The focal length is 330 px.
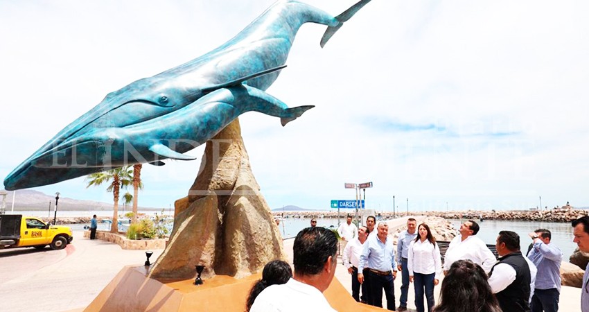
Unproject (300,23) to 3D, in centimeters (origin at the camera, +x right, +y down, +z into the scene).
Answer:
(11, -249, 617)

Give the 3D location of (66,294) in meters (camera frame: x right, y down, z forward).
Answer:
(-5.11, 3.10, 7.37)

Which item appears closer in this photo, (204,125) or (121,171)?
(204,125)

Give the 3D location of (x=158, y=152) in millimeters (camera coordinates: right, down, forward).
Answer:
(-1416, -32, 3416)

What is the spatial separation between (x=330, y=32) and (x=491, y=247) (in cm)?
866

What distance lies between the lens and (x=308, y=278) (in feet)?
5.60

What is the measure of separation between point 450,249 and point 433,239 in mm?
749

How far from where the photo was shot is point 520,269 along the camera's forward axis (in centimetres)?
322

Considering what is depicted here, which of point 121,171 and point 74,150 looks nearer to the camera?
point 74,150

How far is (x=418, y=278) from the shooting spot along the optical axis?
5.66 m

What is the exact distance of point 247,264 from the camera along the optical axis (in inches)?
186

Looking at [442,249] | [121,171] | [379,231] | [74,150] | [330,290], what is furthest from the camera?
[121,171]

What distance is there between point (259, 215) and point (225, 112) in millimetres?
1740

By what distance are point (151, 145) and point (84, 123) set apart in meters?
0.69

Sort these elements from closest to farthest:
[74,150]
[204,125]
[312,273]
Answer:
[312,273], [74,150], [204,125]

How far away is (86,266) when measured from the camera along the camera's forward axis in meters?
10.7

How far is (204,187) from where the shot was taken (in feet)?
17.0

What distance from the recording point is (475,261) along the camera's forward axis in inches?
181

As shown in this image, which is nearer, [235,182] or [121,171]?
[235,182]

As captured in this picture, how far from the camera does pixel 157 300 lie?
3.84m

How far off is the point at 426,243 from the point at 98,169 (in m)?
5.03

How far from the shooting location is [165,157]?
3404 mm

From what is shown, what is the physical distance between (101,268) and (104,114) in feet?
29.7
